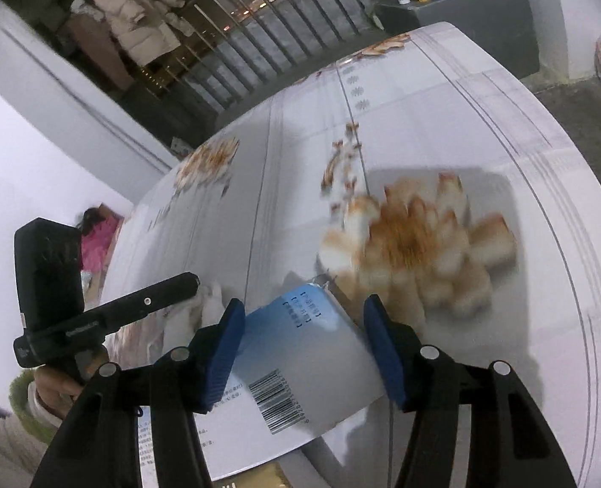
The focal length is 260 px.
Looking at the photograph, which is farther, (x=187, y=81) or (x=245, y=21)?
(x=187, y=81)

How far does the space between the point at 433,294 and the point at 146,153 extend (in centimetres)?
147.8

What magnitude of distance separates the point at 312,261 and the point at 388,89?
0.593ft

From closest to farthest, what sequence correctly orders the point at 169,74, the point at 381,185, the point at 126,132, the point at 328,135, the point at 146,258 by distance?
1. the point at 381,185
2. the point at 328,135
3. the point at 146,258
4. the point at 126,132
5. the point at 169,74

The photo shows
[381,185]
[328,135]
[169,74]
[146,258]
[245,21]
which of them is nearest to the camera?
[381,185]

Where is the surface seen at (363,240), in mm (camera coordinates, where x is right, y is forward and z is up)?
(38, 157, 2)

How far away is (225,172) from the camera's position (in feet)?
1.007

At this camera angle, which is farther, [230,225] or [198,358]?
[230,225]

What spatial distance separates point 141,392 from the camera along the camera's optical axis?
0.196 feet

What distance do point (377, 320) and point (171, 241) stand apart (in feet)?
0.970

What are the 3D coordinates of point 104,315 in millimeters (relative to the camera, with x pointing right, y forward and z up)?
(-126, 129, -46)

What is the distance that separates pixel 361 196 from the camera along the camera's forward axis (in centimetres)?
17.3

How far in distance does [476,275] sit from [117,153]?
148.0 cm

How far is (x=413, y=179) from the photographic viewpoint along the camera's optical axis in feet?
0.512

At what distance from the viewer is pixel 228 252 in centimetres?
22.8

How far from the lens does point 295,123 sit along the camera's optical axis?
0.875ft

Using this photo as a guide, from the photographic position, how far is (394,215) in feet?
0.499

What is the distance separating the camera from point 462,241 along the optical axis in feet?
0.394

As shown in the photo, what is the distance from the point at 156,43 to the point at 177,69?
2.376 feet

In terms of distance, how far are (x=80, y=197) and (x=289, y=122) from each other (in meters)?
1.407

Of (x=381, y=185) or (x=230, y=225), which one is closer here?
(x=381, y=185)

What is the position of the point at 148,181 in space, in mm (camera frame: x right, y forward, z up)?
(-820, 1208, 333)

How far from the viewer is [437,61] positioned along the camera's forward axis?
188mm
